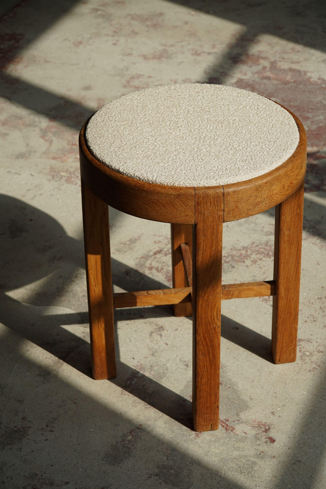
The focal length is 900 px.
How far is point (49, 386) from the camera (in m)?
1.617
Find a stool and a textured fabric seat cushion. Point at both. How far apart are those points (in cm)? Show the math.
Stool: at (196, 196), depth ~ 129.6 cm
Textured fabric seat cushion: at (193, 134), depth ~ 139.0 cm
Gap across the image ~ 10.0 cm
Depth gap = 139.0 - 129.6 = 9.4 cm
Total distance = sqrt(gap across the image**2 + depth gap**2) = sqrt(10.0**2 + 9.4**2) = 13.7 cm
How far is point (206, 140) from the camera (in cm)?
137.6
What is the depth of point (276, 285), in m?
1.572
